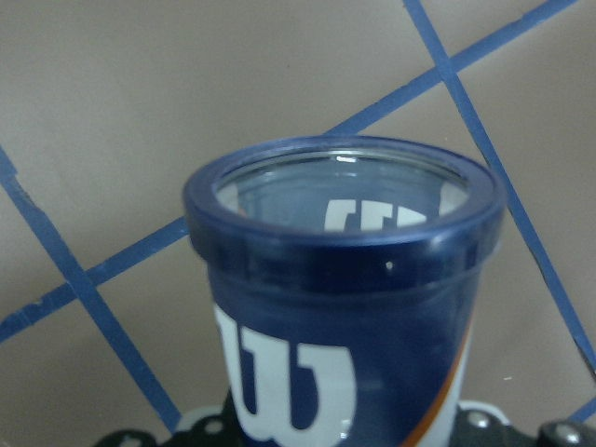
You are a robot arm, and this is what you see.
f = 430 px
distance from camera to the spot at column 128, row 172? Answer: 22.5 cm
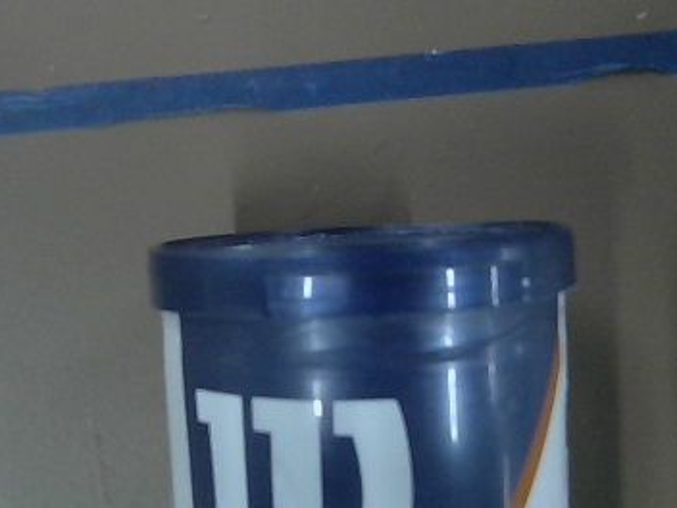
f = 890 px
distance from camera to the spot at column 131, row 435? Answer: 20.2 cm
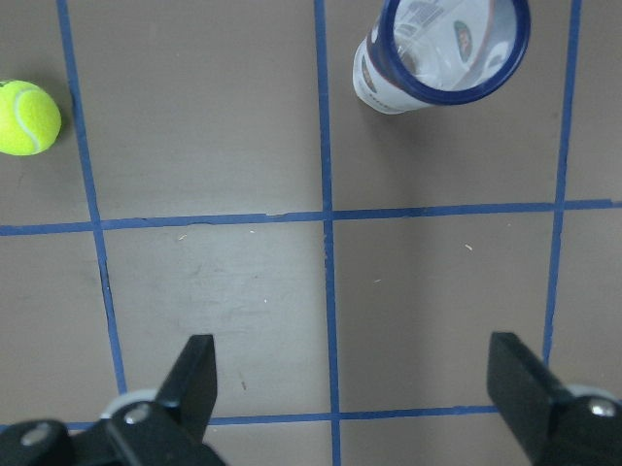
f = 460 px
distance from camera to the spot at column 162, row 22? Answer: 42.4 cm
